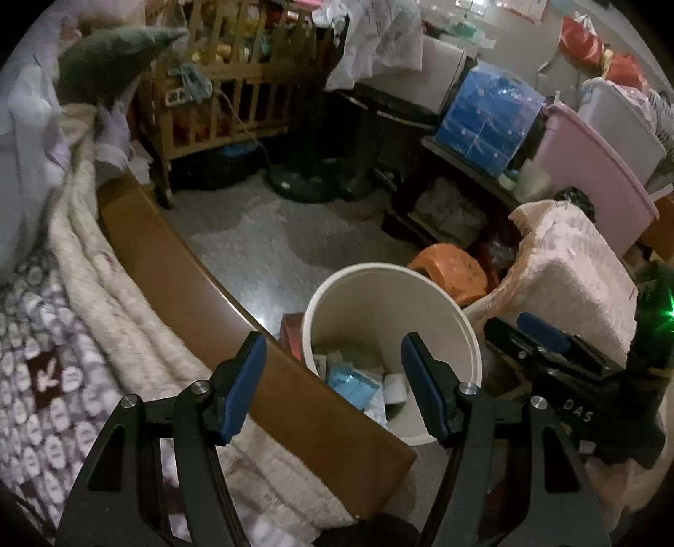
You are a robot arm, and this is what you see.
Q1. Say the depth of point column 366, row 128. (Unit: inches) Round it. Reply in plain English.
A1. The depth of point column 366, row 128 is 46 inches.

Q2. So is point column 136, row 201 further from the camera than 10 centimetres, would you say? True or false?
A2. True.

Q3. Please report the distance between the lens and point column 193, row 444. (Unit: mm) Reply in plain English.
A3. Relative to the camera, point column 193, row 444 sits at a depth of 51 millimetres.

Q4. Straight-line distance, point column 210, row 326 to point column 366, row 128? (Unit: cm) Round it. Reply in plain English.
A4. The real-world distance between point column 210, row 326 and point column 366, row 128 is approximately 128 centimetres.

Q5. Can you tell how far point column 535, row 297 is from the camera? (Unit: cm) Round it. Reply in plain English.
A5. Seen from the camera, point column 535, row 297 lies at a depth of 38 centimetres.

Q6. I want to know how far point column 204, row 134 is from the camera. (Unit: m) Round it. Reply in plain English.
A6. Seen from the camera, point column 204, row 134 lies at a depth of 0.79 metres.

